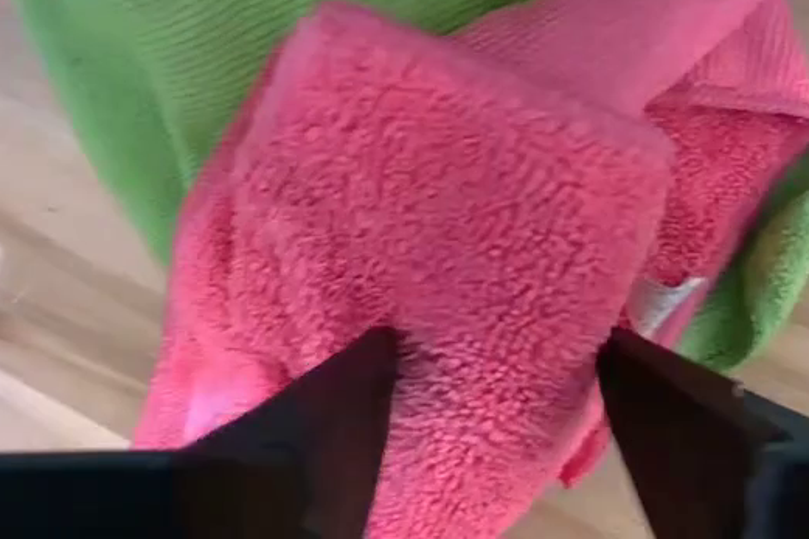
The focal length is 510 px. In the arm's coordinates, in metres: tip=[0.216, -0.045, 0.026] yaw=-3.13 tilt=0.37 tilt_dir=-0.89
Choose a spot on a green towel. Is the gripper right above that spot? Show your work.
Green towel: at (744, 312)
Going straight down, the gripper lands at: (504, 344)
Error right in the image ~ 0.055 m
Error up in the image ~ 0.005 m
Image right, in the arm's axes = (cos(yaw), sin(yaw)) = (cos(-3.13), sin(-3.13)) = (-1.000, -0.012)
Image up, in the arm's axes = (-sin(yaw), cos(yaw)) = (0.012, -1.000)
Move = error right * image right + error up * image up = 0.055 * (-1.000, -0.012) + 0.005 * (0.012, -1.000) = (-0.055, -0.006) m
Target = tip + move = (0.216, -0.045) + (-0.055, -0.006) = (0.161, -0.051) m
Length of the move = sqrt((-0.055)**2 + (-0.006)**2) = 0.055 m
Lined up (within 0.02 m)? 0.055 >= 0.02, so no
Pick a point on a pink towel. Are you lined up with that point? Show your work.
Pink towel: at (430, 198)
Going straight down, the gripper lands at: (504, 344)
Error right in the image ~ -0.012 m
Error up in the image ~ 0.031 m
Image right, in the arm's axes = (cos(yaw), sin(yaw)) = (cos(-3.13), sin(-3.13)) = (-1.000, -0.012)
Image up, in the arm's axes = (-sin(yaw), cos(yaw)) = (0.012, -1.000)
Move = error right * image right + error up * image up = -0.012 * (-1.000, -0.012) + 0.031 * (0.012, -1.000) = (0.012, -0.031) m
Target = tip + move = (0.216, -0.045) + (0.012, -0.031) = (0.228, -0.076) m
Length of the move = sqrt(0.012**2 + (-0.031)**2) = 0.033 m
Lined up (within 0.02 m)? 0.033 >= 0.02, so no
